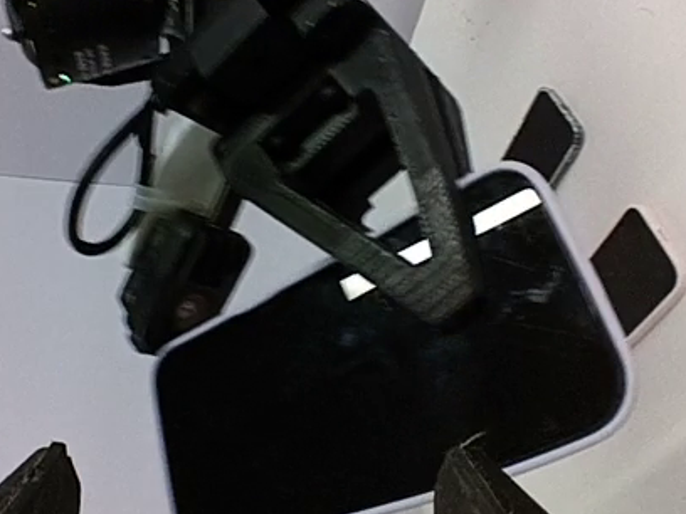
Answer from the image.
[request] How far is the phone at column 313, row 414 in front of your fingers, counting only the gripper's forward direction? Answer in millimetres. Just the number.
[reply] 49
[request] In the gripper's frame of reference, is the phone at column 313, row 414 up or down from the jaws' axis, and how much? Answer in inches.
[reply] down 1.3
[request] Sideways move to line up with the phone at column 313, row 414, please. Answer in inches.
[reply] right 0.6
